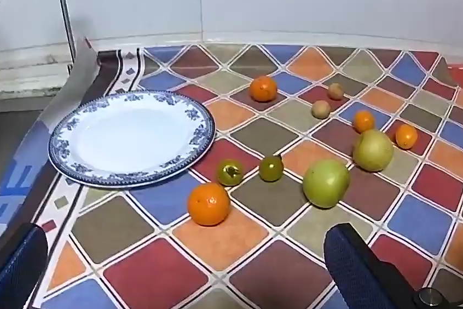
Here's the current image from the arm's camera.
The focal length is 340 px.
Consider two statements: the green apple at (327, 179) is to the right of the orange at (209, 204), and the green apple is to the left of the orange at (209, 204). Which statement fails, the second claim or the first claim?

the second claim

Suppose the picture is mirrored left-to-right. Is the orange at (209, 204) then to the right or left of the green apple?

right

